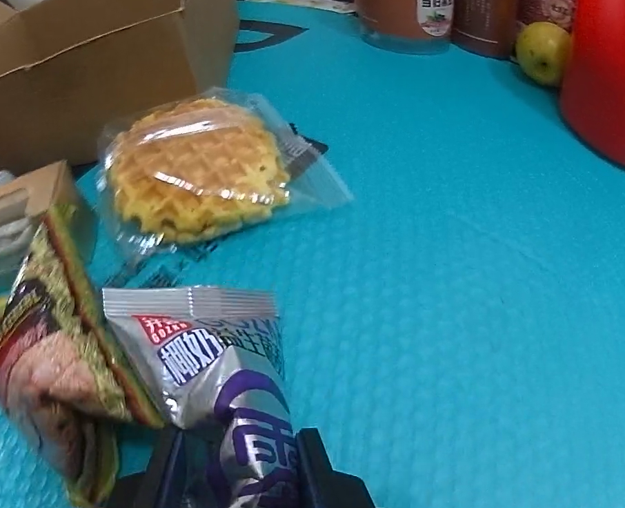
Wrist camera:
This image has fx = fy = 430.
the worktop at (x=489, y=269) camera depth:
18.0 centimeters.
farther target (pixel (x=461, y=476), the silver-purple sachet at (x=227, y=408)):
Pixel (x=461, y=476).
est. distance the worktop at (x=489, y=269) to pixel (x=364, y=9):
25.5 centimeters.
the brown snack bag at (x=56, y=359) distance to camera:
10.5 centimeters.
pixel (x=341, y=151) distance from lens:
23.7 centimeters.
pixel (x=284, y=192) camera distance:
19.8 centimeters.
